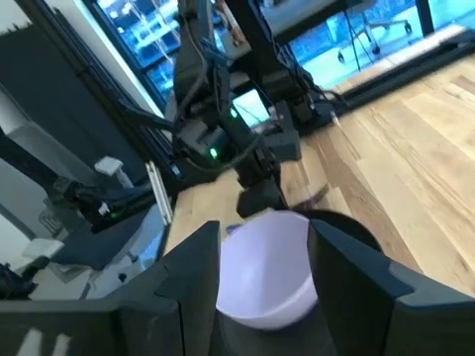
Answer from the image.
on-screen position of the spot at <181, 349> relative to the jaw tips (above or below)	below
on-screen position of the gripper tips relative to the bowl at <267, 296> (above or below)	above
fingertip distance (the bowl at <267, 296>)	0.328 metres
